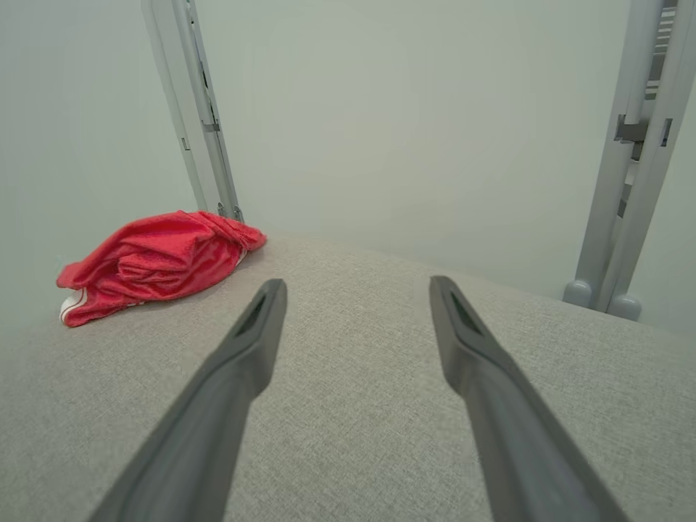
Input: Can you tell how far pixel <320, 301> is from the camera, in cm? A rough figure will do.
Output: I'd estimate 36 cm.
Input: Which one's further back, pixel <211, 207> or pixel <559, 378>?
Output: It's pixel <211, 207>.
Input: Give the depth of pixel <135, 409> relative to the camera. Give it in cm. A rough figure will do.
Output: Its depth is about 26 cm.
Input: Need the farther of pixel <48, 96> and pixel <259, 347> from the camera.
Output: Farther: pixel <48, 96>
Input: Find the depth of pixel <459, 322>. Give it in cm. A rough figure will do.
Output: Approximately 9 cm.
